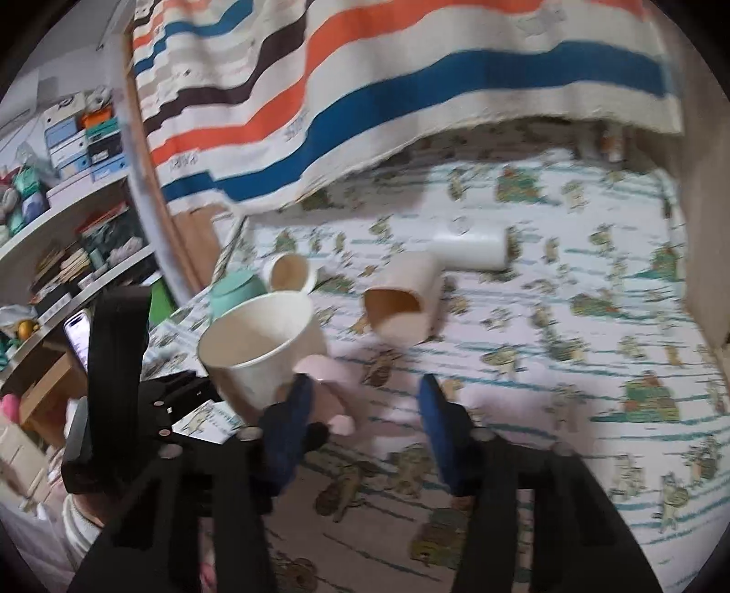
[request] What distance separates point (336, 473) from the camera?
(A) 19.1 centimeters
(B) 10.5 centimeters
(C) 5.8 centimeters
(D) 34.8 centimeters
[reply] A
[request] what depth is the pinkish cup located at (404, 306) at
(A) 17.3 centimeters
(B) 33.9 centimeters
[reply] B
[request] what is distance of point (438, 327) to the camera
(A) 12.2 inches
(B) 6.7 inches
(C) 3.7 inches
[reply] A
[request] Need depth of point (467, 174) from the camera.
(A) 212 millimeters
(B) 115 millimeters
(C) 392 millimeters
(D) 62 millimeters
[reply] C
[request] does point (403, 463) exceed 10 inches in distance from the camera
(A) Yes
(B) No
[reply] B
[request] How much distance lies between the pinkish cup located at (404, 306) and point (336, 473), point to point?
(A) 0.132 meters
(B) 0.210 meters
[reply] B
